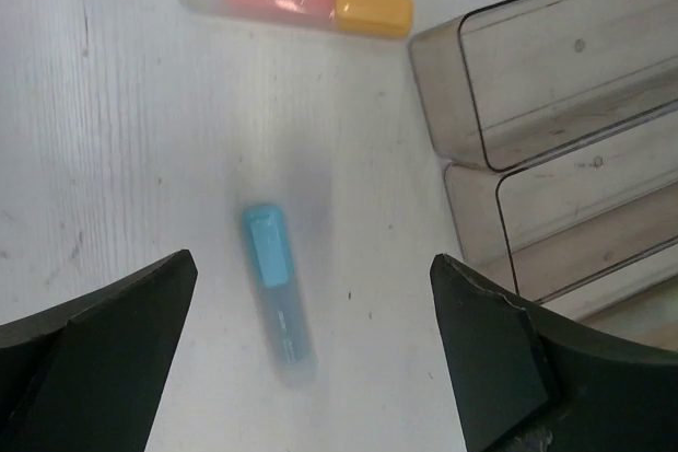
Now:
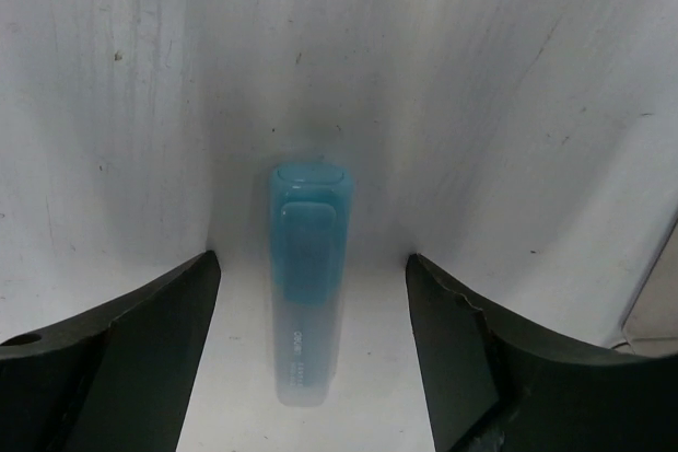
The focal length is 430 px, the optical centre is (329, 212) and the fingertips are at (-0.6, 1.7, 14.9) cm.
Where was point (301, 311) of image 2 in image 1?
[278, 292]
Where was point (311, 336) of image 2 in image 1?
[291, 312]
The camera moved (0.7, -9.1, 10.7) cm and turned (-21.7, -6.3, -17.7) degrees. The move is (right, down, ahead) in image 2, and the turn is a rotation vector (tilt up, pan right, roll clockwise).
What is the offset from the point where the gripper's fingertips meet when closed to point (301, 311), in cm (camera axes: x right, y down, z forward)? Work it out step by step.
Same point in image 1: (278, 292)
Lens distortion: small
With the camera's turn undone = (278, 292) rotated by (21.7, 6.3, 17.7) degrees = (329, 118)
Parallax in y = 118 - 311 = -193 px
Pixels from centre = 118 - 212 = -94 px
Depth = (focal length * move down - pixels from centre * move ahead) / parallax = (430 * (-9.1) - (-94) * 10.7) / (-193) = (-3913 - (-1005.8)) / (-193) = -2907.2 / (-193) = 15.1 cm
Right of the camera = (x - centre x) * depth / focal length = (301 - 329) * 15.1 / 430 = -1.0 cm
Down from the camera = (y - centre y) * depth / focal length = (311 - 212) * 15.1 / 430 = 3.5 cm
From the fingertips = (right, down, depth) - fingertips = (-1.0, 3.5, 15.1) - (-0.6, 1.7, 14.9) = (-0.4, 1.8, 0.2) cm
Between the fingers? maybe
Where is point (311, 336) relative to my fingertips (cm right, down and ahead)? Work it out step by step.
Same point in image 1: (291, 312)
Lens distortion: small
With the camera's turn undone = (291, 312) rotated by (21.7, 6.3, 17.7) degrees = (335, 140)
Parallax in y = 140 - 336 = -196 px
Pixels from centre = 140 - 212 = -72 px
Depth = (focal length * move down - pixels from centre * move ahead) / parallax = (430 * (-9.1) - (-72) * 10.7) / (-196) = (-3913 - (-770.4)) / (-196) = -3142.6 / (-196) = 16.0 cm
Right of the camera = (x - centre x) * depth / focal length = (311 - 329) * 16.0 / 430 = -0.7 cm
Down from the camera = (y - centre y) * depth / focal length = (336 - 212) * 16.0 / 430 = 4.6 cm
From the fingertips = (right, down, depth) - fingertips = (-0.7, 4.6, 16.0) - (-0.6, 1.7, 14.9) = (-0.1, 2.9, 1.1) cm
Between the fingers? no
